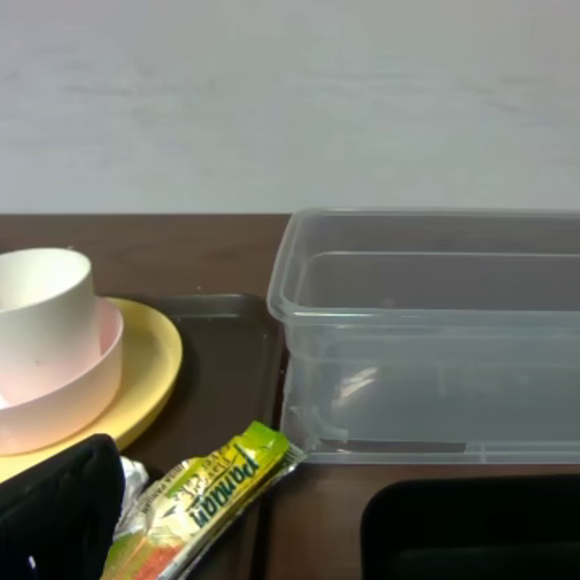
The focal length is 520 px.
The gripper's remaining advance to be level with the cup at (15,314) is 17 cm.
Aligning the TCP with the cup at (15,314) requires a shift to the left.
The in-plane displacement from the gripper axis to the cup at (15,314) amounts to 19 cm left and 5 cm down.
